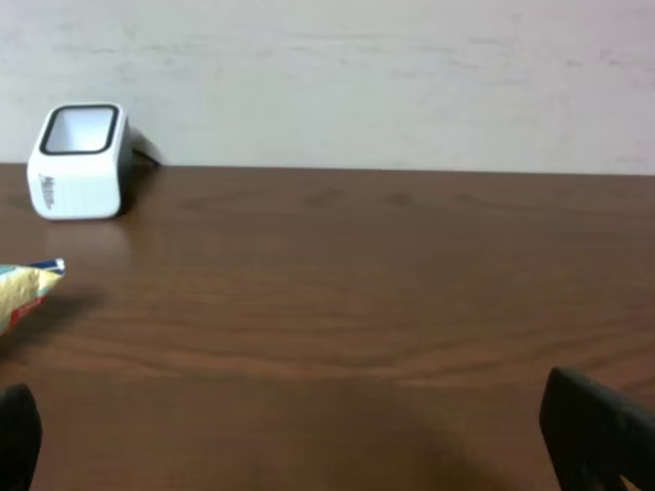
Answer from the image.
[request] How far back from the lens is the spot at column 289, row 186?
[reply] 55.8 centimetres
[request] Which one is more in the foreground, the spot at column 575, row 488 or the spot at column 479, row 423?
[reply] The spot at column 575, row 488
[request] Note to self: check how much farther the spot at column 186, row 318 is from the camera than the spot at column 192, row 394.
[reply] 6.1 centimetres
[request] What's the camera's distance to the spot at column 494, row 180?
[reply] 59.2 centimetres
[request] Tell me how far into the scene the spot at column 70, row 22 sits, measured from the camera.
[reply] 51.1 centimetres
[request] Measure the spot at column 494, row 180 to the spot at column 70, row 22, straight line.
[reply] 50.9 centimetres
[request] Measure how far the spot at column 575, row 488 and the spot at column 479, row 423 are from each other.
[reply] 21.6 centimetres
